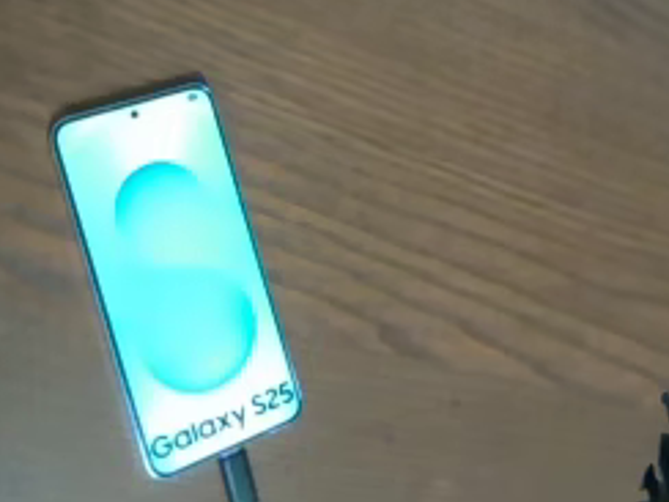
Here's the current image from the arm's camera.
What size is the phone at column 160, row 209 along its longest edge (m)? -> 0.147 m
